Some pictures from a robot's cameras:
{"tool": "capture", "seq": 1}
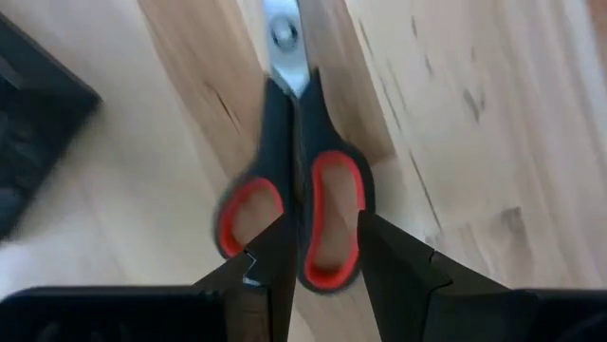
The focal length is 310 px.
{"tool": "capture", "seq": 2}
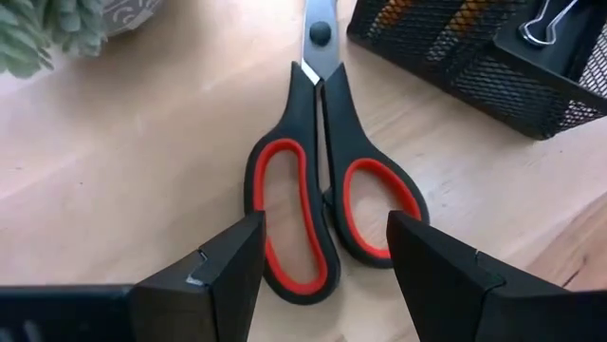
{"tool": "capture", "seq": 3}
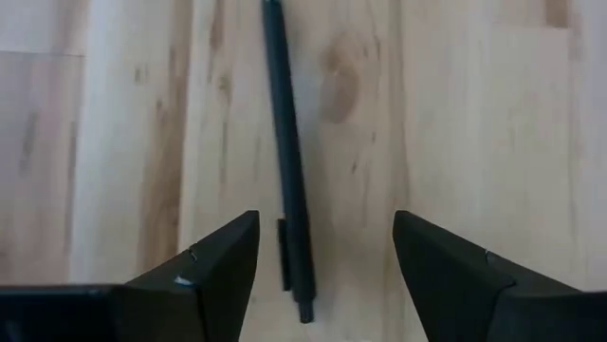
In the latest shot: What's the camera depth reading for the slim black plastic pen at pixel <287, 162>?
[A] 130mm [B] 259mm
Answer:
A
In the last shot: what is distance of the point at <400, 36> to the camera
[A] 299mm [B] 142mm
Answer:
B
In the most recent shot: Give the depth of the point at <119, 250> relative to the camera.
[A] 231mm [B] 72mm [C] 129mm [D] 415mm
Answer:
C
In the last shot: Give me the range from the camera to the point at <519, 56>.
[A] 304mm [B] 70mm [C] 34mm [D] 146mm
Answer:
D
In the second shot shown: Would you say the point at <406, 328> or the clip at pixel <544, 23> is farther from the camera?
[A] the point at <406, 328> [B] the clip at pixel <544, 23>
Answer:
B
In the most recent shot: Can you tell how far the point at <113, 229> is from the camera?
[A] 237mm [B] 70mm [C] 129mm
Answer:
C
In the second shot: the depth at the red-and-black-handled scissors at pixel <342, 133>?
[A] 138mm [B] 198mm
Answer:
A
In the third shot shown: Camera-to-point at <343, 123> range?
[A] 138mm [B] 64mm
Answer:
A
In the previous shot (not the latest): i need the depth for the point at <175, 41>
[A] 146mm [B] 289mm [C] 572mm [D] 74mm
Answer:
A
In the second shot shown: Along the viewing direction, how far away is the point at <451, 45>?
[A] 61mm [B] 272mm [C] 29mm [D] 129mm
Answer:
D
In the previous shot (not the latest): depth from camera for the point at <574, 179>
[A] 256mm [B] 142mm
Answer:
B
